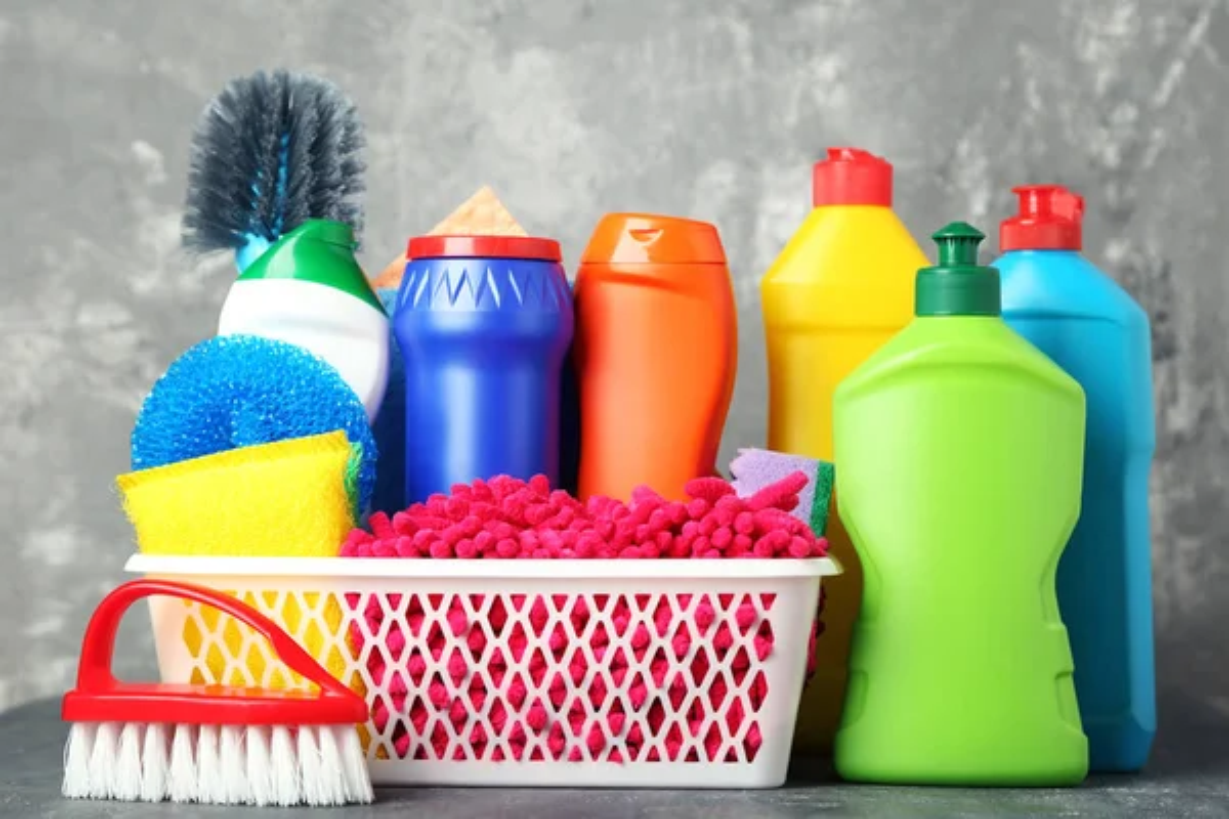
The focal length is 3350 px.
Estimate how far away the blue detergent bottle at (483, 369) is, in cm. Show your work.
Endpoints: (424, 236), (424, 502)
True span ≈ 11.4 cm
Span in the image = 502 - 236 = 266 px
Distance = focal length * true span / span in the image = 3350 * 11.4 / 266 = 143.6 cm
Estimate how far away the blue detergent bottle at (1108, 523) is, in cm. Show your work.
Endpoints: (1030, 183), (1145, 763)
True span ≈ 25.5 cm
Span in the image = sqrt((1145 - 1030)^2 + (763 - 183)^2) = 591 px
Distance = focal length * true span / span in the image = 3350 * 25.5 / 591 = 144.5 cm
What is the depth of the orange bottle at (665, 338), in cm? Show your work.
Endpoints: (658, 214), (658, 493)
True span ≈ 12.1 cm
Span in the image = 493 - 214 = 279 px
Distance = focal length * true span / span in the image = 3350 * 12.1 / 279 = 145.3 cm
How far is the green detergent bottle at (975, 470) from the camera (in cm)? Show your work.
Endpoints: (961, 222), (961, 785)
True span ≈ 23.1 cm
Span in the image = 785 - 222 = 563 px
Distance = focal length * true span / span in the image = 3350 * 23.1 / 563 = 137.5 cm
